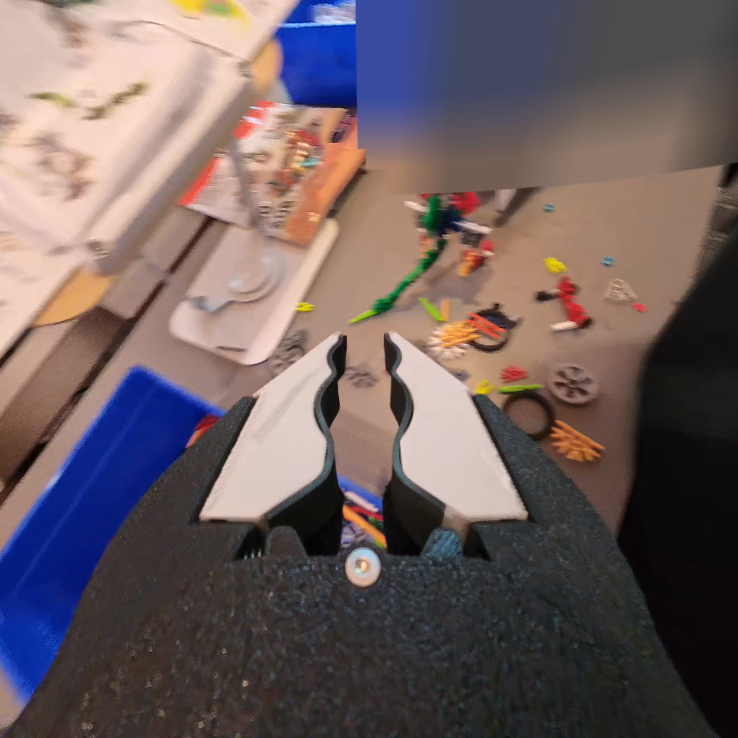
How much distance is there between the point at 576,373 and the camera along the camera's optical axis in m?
0.29

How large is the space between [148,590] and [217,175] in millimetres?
601

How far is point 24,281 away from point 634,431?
1.568ft

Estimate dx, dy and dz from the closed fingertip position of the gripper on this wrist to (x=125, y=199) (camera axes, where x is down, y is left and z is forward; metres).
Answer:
(-0.106, 0.175, 0.071)

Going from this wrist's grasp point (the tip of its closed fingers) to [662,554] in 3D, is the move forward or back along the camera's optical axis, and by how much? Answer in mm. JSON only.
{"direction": "forward", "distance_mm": 74}

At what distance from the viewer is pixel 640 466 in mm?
248

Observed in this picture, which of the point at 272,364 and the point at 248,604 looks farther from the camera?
the point at 272,364

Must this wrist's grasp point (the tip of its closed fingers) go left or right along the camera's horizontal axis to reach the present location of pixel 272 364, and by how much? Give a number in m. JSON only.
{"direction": "left", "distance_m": 0.111}

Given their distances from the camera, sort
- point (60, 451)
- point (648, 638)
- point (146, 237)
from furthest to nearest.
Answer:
point (60, 451)
point (146, 237)
point (648, 638)

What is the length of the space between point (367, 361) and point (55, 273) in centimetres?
25.8

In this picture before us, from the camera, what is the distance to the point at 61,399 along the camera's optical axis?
1.366ft

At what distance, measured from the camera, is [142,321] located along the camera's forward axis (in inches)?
17.07

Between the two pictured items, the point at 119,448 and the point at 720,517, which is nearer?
the point at 720,517

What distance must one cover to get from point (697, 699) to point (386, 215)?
523 mm

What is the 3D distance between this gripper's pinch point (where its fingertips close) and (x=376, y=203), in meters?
0.33

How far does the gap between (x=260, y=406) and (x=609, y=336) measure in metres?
0.33

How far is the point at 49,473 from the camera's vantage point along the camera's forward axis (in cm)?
37.9

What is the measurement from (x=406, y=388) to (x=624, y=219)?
38.4cm

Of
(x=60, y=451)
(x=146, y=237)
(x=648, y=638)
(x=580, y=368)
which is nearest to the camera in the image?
(x=648, y=638)

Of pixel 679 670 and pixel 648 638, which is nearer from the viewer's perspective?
pixel 648 638

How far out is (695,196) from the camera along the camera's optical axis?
319mm

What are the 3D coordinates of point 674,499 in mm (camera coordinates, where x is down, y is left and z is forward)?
(94, -218, 221)

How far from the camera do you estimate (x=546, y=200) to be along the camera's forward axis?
357 mm

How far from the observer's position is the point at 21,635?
0.23 meters

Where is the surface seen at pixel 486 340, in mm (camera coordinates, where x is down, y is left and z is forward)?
(-29, -120, 318)

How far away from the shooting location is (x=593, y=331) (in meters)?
0.30

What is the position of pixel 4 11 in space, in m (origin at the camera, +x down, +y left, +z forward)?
(-0.230, 0.235, 0.199)
